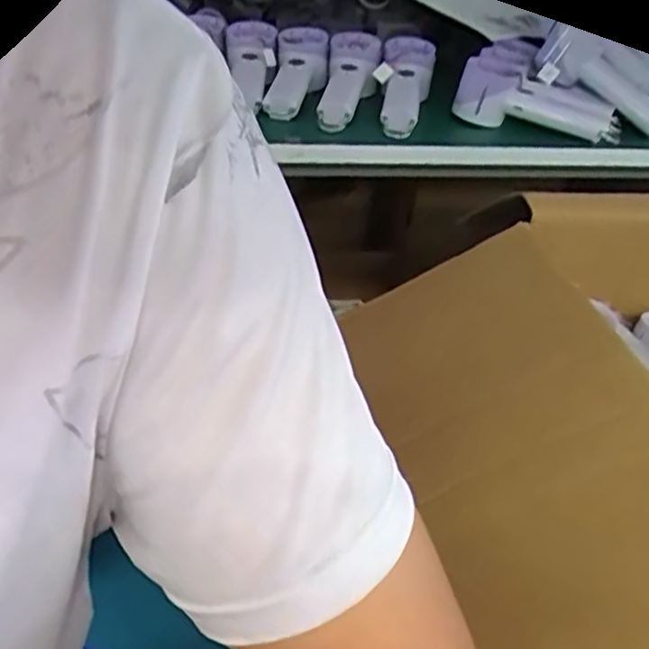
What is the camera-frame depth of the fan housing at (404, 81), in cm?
79.9
